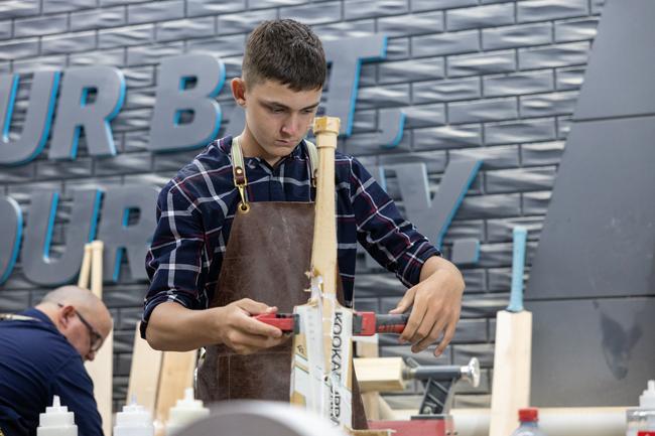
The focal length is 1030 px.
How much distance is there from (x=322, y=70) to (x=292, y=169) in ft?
0.67

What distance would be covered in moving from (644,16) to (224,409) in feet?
12.4

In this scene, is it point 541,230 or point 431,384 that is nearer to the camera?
point 431,384

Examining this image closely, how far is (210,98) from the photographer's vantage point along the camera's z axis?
15.3ft

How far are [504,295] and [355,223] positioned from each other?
2.41 metres

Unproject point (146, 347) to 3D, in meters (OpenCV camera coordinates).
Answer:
(-0.79, 0.57, 4.48)

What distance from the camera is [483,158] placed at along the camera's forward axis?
167 inches

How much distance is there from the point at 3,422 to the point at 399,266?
63.9 inches

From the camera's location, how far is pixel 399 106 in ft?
14.5

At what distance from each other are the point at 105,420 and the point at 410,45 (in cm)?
209

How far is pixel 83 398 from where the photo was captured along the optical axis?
3.01 metres

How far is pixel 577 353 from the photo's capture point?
4.00 m

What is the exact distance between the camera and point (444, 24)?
4398 millimetres

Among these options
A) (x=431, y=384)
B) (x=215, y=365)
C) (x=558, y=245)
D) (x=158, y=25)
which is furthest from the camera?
(x=158, y=25)

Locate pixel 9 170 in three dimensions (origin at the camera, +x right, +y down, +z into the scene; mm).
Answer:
(-1542, -230, 4984)

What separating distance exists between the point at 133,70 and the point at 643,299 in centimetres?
254

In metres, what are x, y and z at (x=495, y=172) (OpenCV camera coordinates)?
(0.69, -0.19, 4.23)

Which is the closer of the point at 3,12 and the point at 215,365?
the point at 215,365

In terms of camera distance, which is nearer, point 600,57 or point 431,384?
point 431,384

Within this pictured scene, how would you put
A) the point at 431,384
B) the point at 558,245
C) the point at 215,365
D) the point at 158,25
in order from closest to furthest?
the point at 215,365 < the point at 431,384 < the point at 558,245 < the point at 158,25

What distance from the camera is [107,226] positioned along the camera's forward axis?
4.73 meters

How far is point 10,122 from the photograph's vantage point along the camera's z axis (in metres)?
4.99

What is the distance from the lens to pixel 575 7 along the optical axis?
13.8 feet
